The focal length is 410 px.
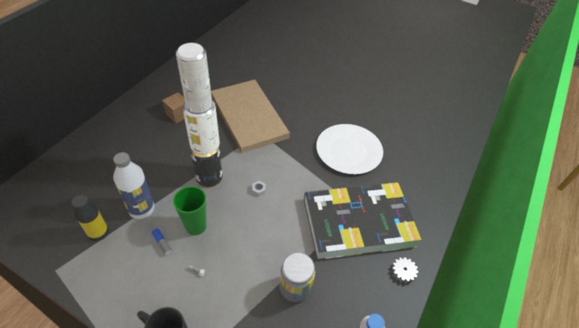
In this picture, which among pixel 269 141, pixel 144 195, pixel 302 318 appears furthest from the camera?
pixel 269 141

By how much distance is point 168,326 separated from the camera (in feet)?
2.595

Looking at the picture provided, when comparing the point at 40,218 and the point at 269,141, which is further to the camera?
the point at 269,141

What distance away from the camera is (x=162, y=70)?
1.295 meters

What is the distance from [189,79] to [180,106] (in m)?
0.378

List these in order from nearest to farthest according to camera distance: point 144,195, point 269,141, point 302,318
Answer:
point 302,318 < point 144,195 < point 269,141

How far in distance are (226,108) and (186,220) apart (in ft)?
1.346

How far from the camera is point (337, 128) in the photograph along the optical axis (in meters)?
1.150

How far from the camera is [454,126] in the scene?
3.940 ft

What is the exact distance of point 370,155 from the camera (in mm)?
1099

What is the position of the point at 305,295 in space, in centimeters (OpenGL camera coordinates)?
(3.2, -26.4, -82.1)

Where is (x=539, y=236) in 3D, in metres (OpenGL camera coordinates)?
(1.208, -0.351, -1.976)

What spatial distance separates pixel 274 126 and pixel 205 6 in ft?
1.802

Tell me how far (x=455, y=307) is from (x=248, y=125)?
26.33 inches

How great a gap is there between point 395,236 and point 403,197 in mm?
115

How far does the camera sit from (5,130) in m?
0.936

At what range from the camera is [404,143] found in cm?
114.4

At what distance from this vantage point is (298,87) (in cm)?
127.8

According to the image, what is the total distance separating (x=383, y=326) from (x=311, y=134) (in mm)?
572

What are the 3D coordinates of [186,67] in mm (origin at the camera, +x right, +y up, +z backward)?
(-186, 173, -740)

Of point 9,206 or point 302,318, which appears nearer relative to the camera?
point 302,318

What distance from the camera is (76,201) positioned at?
0.819m
